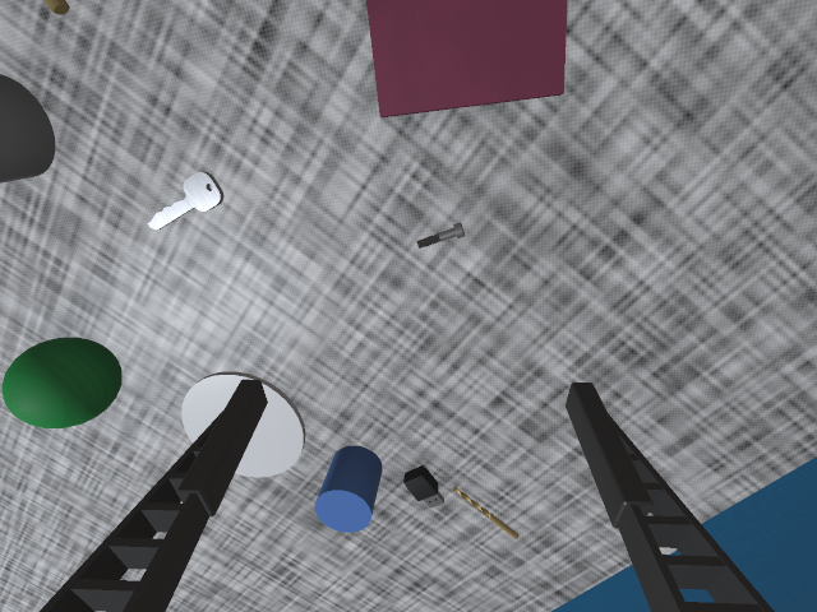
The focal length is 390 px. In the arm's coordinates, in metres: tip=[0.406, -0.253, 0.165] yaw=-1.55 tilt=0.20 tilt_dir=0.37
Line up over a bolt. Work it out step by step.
Bolt: pixel (442, 236)
Where the gripper would land: (431, 291)
Error right in the image ≈ 0.007 m
Error up in the image ≈ 0.033 m
Image right, in the arm's axes = (cos(yaw), sin(yaw)) = (cos(-1.55), sin(-1.55)) = (0.021, -1.000)
Image up, in the arm's axes = (-sin(yaw), cos(yaw)) = (1.000, 0.021)
Move = error right × image right + error up × image up = 0.007 × (0.021, -1.000) + 0.033 × (1.000, 0.021) = (0.033, -0.006) m
Target = tip + move = (0.406, -0.253) + (0.033, -0.006) = (0.439, -0.259) m
Distance to move = √(0.033² + (-0.006)²) = 0.034 m
Lined up to begin with (within 0.02 m)? 0.034 ≥ 0.02, so no
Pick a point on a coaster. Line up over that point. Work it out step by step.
Coaster: pixel (271, 435)
Where the gripper would land: (431, 291)
Error right in the image ≈ -0.113 m
Error up in the image ≈ -0.111 m
Image right, in the arm's axes = (cos(yaw), sin(yaw)) = (cos(-1.55), sin(-1.55)) = (0.021, -1.000)
Image up, in the arm's axes = (-sin(yaw), cos(yaw)) = (1.000, 0.021)
Move = error right × image right + error up × image up = -0.113 × (0.021, -1.000) + (-0.111) × (1.000, 0.021) = (-0.113, 0.111) m
Target = tip + move = (0.406, -0.253) + (-0.113, 0.111) = (0.293, -0.142) m
Distance to move = √((-0.113)² + 0.111²) = 0.158 m
Lined up to begin with (within 0.02 m)? 0.158 ≥ 0.02, so no
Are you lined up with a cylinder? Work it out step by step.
Cylinder: pixel (350, 490)
Where the gripper would land: (431, 291)
Error right in the image ≈ -0.047 m
Error up in the image ≈ -0.119 m
Image right, in the arm's axes = (cos(yaw), sin(yaw)) = (cos(-1.55), sin(-1.55)) = (0.021, -1.000)
Image up, in the arm's axes = (-sin(yaw), cos(yaw)) = (1.000, 0.021)
Move = error right × image right + error up × image up = -0.047 × (0.021, -1.000) + (-0.119) × (1.000, 0.021) = (-0.120, 0.045) m
Target = tip + move = (0.406, -0.253) + (-0.120, 0.045) = (0.286, -0.208) m
Distance to move = √((-0.120)² + 0.045²) = 0.128 m
Lined up (within 0.02 m)? 0.128 ≥ 0.02, so no
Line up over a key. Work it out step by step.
Key: pixel (192, 200)
Where the gripper would land: (431, 291)
Error right in the image ≈ -0.134 m
Error up in the image ≈ 0.052 m
Image right, in the arm's axes = (cos(yaw), sin(yaw)) = (cos(-1.55), sin(-1.55)) = (0.021, -1.000)
Image up, in the arm's axes = (-sin(yaw), cos(yaw)) = (1.000, 0.021)
Move = error right × image right + error up × image up = -0.134 × (0.021, -1.000) + 0.052 × (1.000, 0.021) = (0.049, 0.135) m
Target = tip + move = (0.406, -0.253) + (0.049, 0.135) = (0.455, -0.118) m
Distance to move = √(0.049² + 0.135²) = 0.144 m
Lined up to begin with (within 0.02 m)? 0.144 ≥ 0.02, so no
